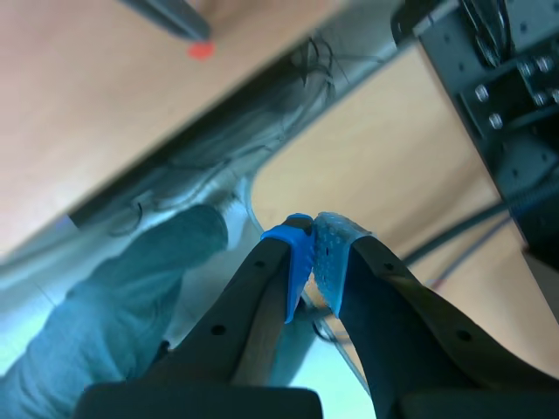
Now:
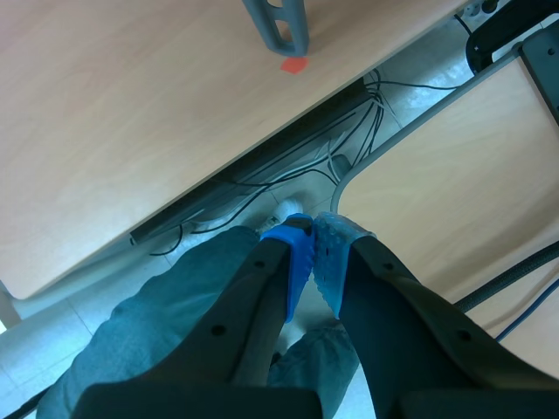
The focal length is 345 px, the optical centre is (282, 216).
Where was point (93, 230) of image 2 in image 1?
[14, 222]
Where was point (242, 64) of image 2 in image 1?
[149, 50]
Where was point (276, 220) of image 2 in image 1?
[235, 197]
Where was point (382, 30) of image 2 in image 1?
[287, 14]
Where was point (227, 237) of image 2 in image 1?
[186, 216]
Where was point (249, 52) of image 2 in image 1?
[155, 38]
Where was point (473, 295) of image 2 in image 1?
hidden
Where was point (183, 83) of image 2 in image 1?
[91, 70]
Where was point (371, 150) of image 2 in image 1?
hidden
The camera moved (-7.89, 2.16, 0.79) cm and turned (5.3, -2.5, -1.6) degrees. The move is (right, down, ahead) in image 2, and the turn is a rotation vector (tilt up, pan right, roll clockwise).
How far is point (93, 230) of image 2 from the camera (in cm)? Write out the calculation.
Match in image 1: (14, 222)
Lens distortion: small
With the camera's turn undone = (14, 222) rotated by (-5.3, 2.5, 1.6) degrees = (36, 246)
Parallax in x = 36 − 93 = -57 px
Pixels from centre = 36 − 282 = -246 px
Depth = (focal length × move right − pixels from centre × move ahead) / parallax = (345 × (-7.89) − (-246) × 0.79) / (-57) = (-2722.05 − (-194.34)) / (-57) = -2527.71 / (-57) = 44.3 cm
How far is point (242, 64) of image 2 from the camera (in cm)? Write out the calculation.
Match in image 1: (149, 50)
Lens distortion: small
With the camera's turn undone = (149, 50) rotated by (-5.3, 2.5, 1.6) degrees = (175, 87)
Parallax in x = 175 − 242 = -67 px
Pixels from centre = 175 − 282 = -107 px
Depth = (focal length × move right − pixels from centre × move ahead) / parallax = (345 × (-7.89) − (-107) × 0.79) / (-67) = (-2722.05 − (-84.53)) / (-67) = -2637.52 / (-67) = 39.4 cm
